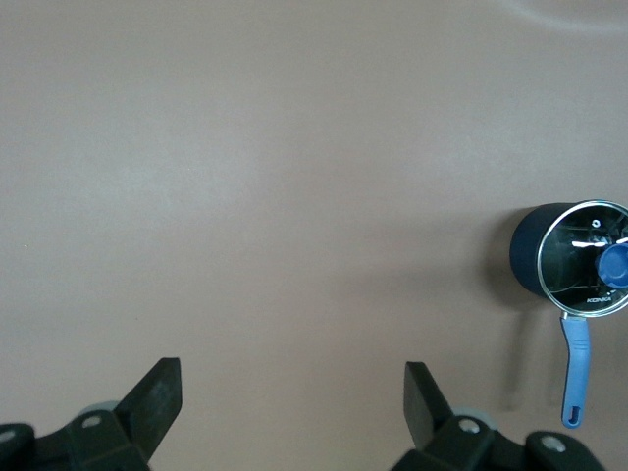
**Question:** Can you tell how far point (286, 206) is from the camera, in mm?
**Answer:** Roughly 611 mm.

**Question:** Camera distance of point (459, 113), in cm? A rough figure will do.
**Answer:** Its depth is about 61 cm.

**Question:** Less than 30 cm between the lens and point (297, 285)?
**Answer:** no

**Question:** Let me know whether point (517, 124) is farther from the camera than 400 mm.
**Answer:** yes

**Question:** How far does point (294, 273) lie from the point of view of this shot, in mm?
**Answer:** Around 622 mm.

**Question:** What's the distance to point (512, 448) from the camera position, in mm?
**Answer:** Close to 103 mm.

